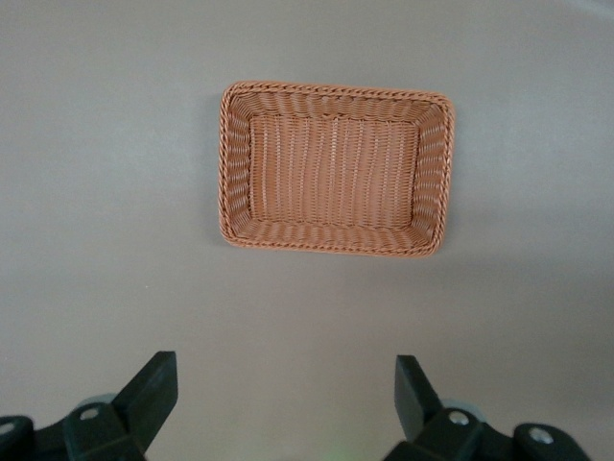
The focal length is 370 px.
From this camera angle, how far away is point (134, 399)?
0.117 m

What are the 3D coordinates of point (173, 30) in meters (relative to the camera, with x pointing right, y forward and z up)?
(-0.216, 0.582, 0.322)

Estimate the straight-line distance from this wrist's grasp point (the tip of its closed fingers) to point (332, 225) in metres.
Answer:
0.474

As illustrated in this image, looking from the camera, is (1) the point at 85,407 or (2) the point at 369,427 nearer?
(1) the point at 85,407

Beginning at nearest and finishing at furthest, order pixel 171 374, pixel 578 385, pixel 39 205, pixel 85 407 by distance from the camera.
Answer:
pixel 85 407
pixel 171 374
pixel 39 205
pixel 578 385

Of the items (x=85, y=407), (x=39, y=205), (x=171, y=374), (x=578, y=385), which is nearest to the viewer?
(x=85, y=407)

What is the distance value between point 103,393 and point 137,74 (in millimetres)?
566

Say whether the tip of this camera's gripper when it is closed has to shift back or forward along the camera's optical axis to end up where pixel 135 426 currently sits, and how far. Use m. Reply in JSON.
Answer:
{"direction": "back", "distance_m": 0.046}

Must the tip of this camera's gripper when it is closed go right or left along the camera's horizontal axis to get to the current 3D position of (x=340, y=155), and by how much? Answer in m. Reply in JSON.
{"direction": "right", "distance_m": 0.059}

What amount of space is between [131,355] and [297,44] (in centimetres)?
60.6

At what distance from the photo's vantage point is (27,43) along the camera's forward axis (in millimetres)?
586

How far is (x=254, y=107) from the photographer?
578 millimetres

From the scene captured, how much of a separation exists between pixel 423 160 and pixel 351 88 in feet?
0.535

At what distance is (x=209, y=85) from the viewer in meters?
0.595

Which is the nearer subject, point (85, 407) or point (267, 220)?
point (85, 407)

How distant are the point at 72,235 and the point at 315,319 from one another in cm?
44.3

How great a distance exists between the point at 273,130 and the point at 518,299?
511mm

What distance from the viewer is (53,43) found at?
1.923 feet

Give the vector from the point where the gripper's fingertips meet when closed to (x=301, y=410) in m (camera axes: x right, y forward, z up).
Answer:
(-0.005, 0.518, -0.262)

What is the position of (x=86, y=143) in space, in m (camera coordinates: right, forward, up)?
(-0.369, 0.610, 0.150)

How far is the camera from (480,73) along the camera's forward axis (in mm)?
589

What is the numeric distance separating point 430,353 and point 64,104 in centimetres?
75.1

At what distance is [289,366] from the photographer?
0.669 meters

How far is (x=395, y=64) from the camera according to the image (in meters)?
0.587

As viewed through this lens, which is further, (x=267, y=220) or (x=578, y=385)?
(x=578, y=385)

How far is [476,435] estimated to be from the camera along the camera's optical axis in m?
0.099

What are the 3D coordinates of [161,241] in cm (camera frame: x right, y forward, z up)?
(-25.4, 63.5, -1.2)
